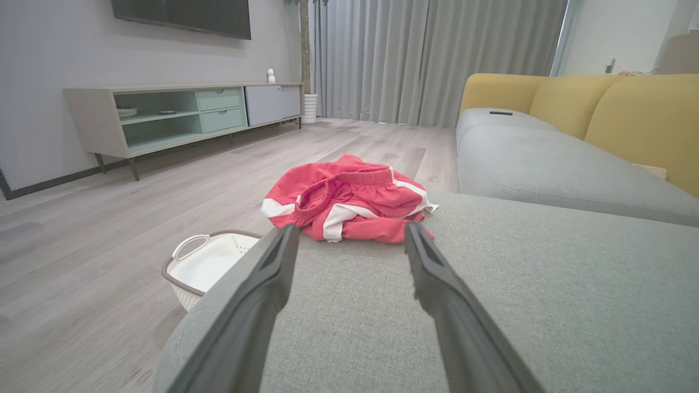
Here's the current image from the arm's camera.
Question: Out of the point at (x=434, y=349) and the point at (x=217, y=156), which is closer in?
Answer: The point at (x=434, y=349).

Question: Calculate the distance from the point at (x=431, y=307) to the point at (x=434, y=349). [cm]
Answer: 18.2 centimetres.

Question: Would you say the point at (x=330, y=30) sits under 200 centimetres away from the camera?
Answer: No.

